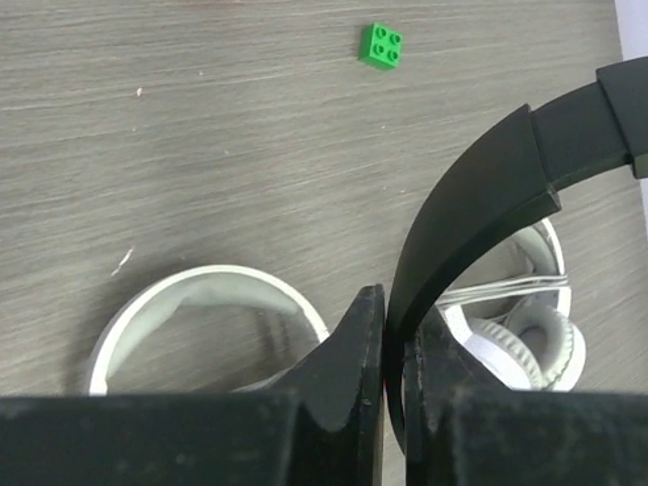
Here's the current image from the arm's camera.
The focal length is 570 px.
[request] What depth does the camera see the surface at (315, 216) at?
A. 777 mm
B. 1197 mm
C. 504 mm
[reply] C. 504 mm
[request] Measure how far the surface at (476, 170) and the small green brick near (381, 44) are from each other.
A. 208 mm
B. 450 mm
[reply] B. 450 mm
[request] Can you estimate how far the surface at (536, 299) is from the surface at (315, 216)?
A. 488 mm
B. 144 mm
C. 78 mm
D. 265 mm
[reply] D. 265 mm
[request] What's the z-distance of the small green brick near (381, 44) from the camera?
A. 353 mm
B. 742 mm
C. 512 mm
D. 244 mm
[reply] C. 512 mm
[request] How far is the surface at (275, 127) from the surface at (99, 133)?
A. 33 mm
B. 66 mm
C. 134 mm
[reply] C. 134 mm
[request] how much farther is the surface at (536, 299) compared to the surface at (275, 127)
A. 214 mm
B. 107 mm
[reply] B. 107 mm
[request] Can you see whether the surface at (476, 170) or the surface at (456, 112) is farther from the camera?
A. the surface at (456, 112)
B. the surface at (476, 170)
[reply] A. the surface at (456, 112)
